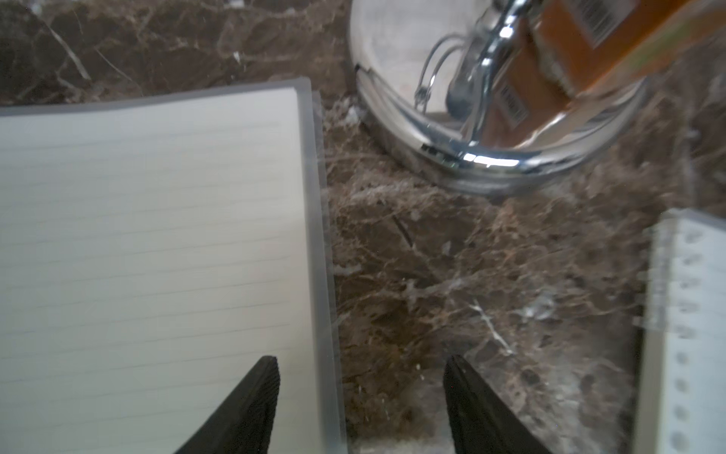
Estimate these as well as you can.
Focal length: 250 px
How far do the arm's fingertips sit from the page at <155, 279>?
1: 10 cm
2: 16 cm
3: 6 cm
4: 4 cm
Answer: 1: 10 cm
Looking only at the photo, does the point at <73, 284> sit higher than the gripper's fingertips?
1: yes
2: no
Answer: 1: yes
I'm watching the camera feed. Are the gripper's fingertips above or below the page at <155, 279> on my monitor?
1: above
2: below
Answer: 2: below
